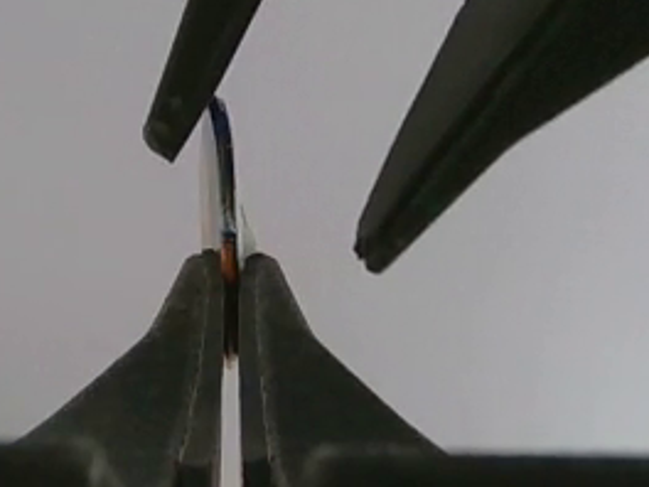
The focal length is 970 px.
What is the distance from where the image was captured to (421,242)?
734 millimetres

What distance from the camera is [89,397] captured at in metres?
0.090

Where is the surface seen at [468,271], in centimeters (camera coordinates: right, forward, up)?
(10.9, 76.1, -2.0)

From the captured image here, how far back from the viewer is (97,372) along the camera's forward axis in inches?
30.02

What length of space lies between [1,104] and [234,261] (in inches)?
22.16

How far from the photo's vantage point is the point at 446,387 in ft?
2.668

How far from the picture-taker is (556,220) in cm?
75.6

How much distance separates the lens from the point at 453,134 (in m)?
0.142

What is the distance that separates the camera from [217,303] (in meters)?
0.120

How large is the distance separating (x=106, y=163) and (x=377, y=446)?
63.8 cm

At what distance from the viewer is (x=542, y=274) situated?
2.552ft

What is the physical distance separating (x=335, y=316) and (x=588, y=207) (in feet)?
0.704

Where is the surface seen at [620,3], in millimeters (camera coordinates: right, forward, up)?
(40, 133, 33)

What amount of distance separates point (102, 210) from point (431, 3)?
29.0 cm

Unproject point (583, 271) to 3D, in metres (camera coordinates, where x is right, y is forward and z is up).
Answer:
(0.202, 0.784, -0.020)

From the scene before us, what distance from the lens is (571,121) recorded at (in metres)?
0.723

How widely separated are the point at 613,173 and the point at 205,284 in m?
0.663
